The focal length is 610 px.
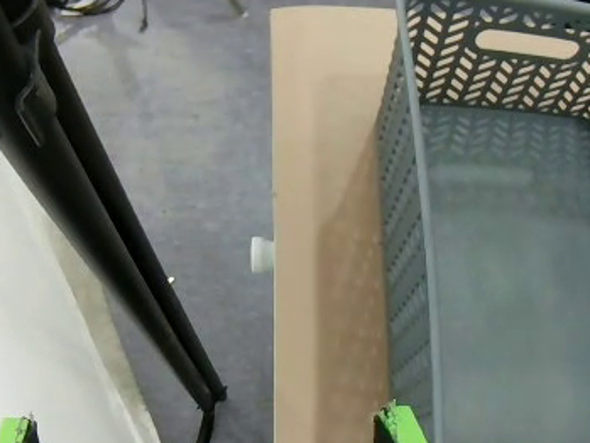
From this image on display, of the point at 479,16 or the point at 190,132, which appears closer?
the point at 479,16

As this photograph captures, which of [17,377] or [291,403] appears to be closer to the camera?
[291,403]

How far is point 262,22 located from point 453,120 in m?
1.229

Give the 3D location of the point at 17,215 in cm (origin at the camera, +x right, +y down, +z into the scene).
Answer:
(-54.0, -1.7, 111.5)

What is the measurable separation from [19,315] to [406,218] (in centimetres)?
72.2

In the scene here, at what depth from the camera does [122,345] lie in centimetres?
124.8

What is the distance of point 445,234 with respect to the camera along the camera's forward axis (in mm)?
435

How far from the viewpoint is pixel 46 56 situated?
8.50 inches

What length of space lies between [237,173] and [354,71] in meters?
0.948

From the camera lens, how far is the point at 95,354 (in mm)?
1167

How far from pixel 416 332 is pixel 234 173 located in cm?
113.0

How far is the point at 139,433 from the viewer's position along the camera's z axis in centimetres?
114.2

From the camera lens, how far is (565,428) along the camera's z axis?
38.7 cm

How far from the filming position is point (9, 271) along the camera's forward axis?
2.985 ft

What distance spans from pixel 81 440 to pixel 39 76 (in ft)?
2.622

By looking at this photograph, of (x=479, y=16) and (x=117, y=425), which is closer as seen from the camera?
(x=479, y=16)

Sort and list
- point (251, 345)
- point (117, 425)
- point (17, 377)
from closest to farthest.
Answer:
point (17, 377), point (117, 425), point (251, 345)

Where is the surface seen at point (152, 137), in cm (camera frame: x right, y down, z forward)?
(-33.8, -20.4, 144.0)

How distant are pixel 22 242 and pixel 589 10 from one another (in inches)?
39.28

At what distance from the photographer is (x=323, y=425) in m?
0.378

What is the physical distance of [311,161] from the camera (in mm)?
453

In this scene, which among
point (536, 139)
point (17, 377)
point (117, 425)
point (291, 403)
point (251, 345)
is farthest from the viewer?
point (251, 345)

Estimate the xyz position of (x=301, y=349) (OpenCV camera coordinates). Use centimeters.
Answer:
(0.5, 8.4, 39.7)
